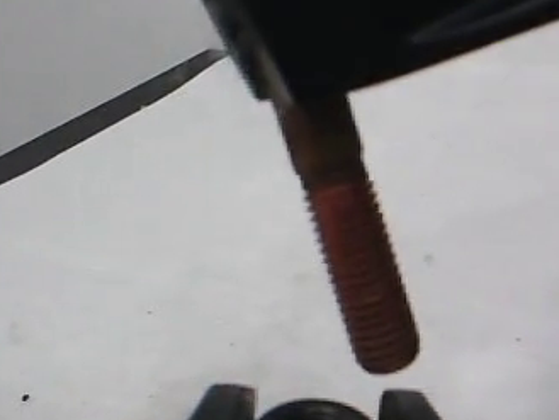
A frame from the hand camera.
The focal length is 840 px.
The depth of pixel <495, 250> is 474 millimetres.
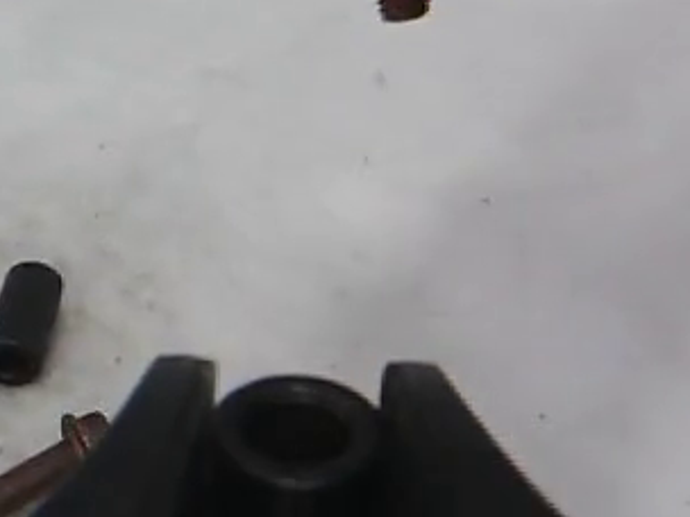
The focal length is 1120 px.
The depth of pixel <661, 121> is 470 millimetres.
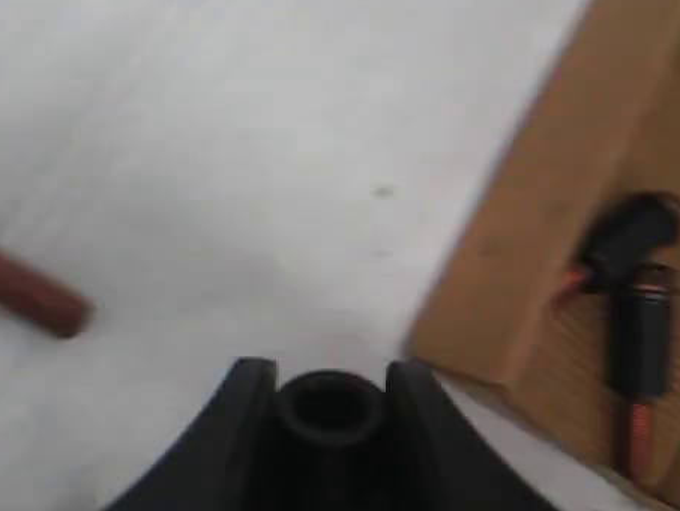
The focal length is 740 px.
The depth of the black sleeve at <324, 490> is 105 millimetres.
